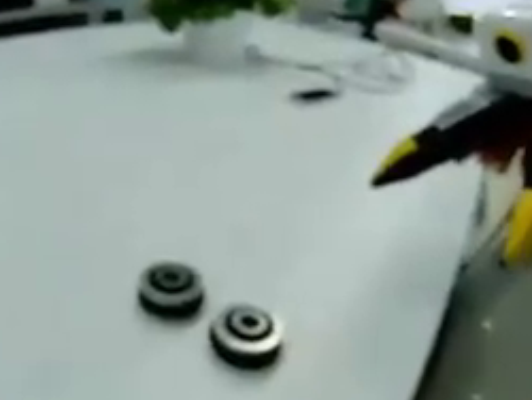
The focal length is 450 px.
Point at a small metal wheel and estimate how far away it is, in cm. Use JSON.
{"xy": [245, 332], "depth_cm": 25.4}
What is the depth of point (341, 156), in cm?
57.5
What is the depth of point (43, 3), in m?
2.173
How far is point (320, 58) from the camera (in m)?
1.206
